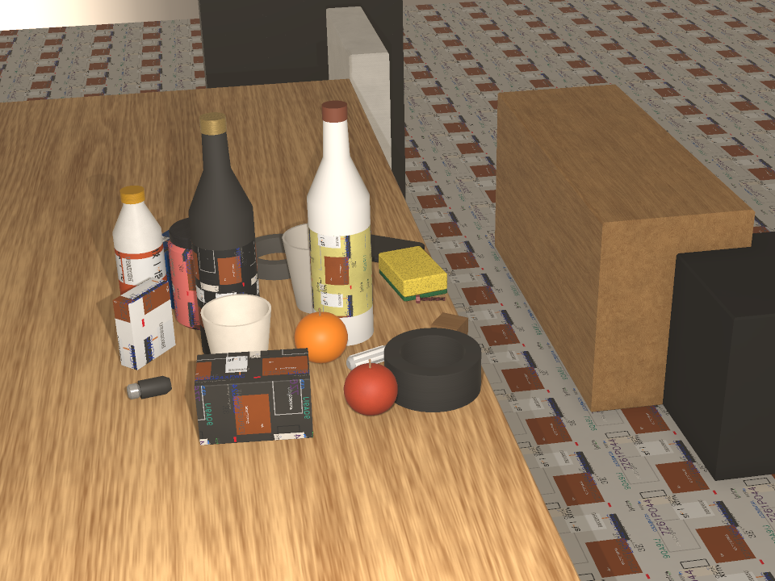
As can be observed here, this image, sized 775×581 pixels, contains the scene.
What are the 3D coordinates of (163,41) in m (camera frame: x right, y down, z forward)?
(-0.998, -1.110, 5.519)

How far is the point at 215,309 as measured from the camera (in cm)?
146.0

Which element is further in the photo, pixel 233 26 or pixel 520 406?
pixel 233 26

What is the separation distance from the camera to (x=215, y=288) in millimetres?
1469

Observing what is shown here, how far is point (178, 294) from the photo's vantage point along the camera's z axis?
5.154 feet

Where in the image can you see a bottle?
[220, 224]

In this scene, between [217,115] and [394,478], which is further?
[217,115]

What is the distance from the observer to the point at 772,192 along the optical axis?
381.8 centimetres

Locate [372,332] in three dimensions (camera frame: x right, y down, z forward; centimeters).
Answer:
(-1.9, 5.3, 156.6)

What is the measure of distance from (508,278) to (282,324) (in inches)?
70.36

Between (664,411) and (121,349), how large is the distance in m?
1.549

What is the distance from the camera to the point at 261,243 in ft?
5.827

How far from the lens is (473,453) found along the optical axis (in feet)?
4.356

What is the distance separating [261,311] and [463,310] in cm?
173.7

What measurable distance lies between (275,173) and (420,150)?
2176mm

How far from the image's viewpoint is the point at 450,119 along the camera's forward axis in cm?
449.0

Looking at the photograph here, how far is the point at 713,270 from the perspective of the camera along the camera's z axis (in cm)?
249.8

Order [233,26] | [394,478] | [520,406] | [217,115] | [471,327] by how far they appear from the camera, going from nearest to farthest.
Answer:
[394,478], [217,115], [520,406], [471,327], [233,26]
